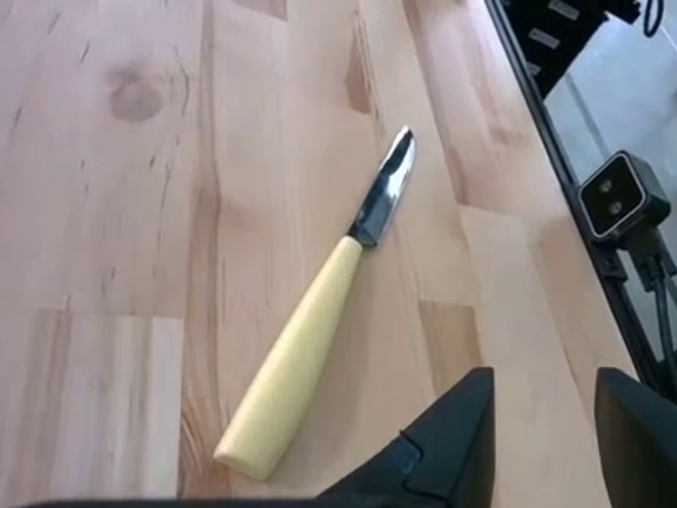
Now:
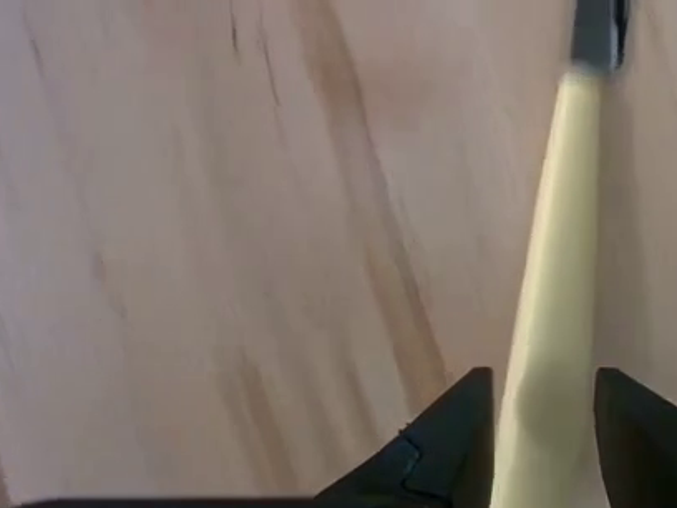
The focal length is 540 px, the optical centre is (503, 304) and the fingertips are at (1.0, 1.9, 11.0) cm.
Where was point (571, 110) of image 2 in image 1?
[341, 257]
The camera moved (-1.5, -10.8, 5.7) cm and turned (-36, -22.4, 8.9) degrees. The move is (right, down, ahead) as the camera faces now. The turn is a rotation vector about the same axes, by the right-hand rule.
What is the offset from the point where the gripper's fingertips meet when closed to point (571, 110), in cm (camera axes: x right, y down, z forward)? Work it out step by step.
Same point in image 1: (341, 257)
Lens distortion: small
Corrected for the turn = (341, 257) rotated by (36, 22.4, -8.9) degrees = (510, -136)
Shift in y = -136 - 110 = -246 px
Pixels from centre = -136 - 304 = -440 px
Depth = (focal length * move down - pixels from centre * move ahead) / shift = (540 * (-10.8) - (-440) * 5.7) / (-246) = (-5832 - (-2508)) / (-246) = -3324 / (-246) = 13.5 cm
Right of the camera = (x - centre x) * depth / focal length = (571 - 503) * 13.5 / 540 = 1.7 cm
Down from the camera = (y - centre y) * depth / focal length = (110 - 304) * 13.5 / 540 = -4.8 cm
Offset = (right, down, depth) - fingertips = (1.7, -4.8, 13.5) - (1.0, 1.9, 11.0) = (0.7, -6.7, 2.5) cm
Is that point where the fingertips would close? no
